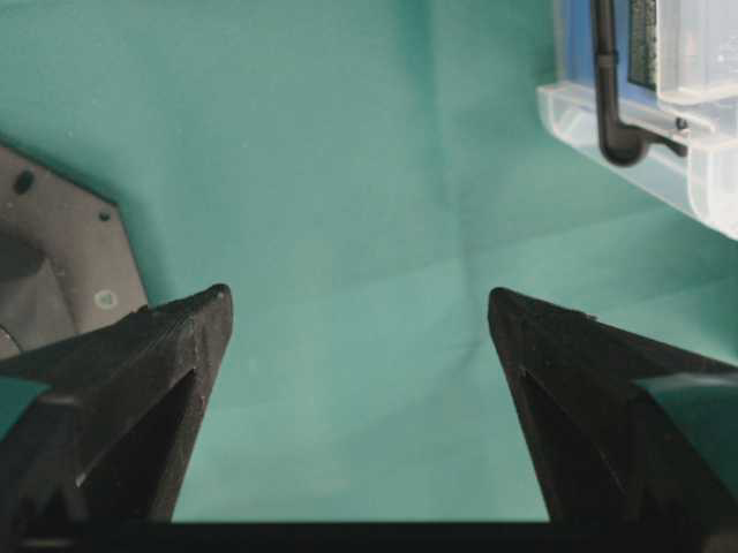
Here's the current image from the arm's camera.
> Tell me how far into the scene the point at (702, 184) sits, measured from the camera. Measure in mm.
Around 272 millimetres.
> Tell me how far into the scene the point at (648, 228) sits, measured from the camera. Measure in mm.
Around 464 millimetres.
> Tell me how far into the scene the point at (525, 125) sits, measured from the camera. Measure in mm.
Around 420 millimetres.
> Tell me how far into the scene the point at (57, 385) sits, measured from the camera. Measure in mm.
Around 101 millimetres.
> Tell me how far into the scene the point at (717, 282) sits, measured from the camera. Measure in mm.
Around 492 millimetres.
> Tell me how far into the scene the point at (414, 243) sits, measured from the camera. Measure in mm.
Around 434 millimetres.
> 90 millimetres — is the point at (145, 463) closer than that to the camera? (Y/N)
N.
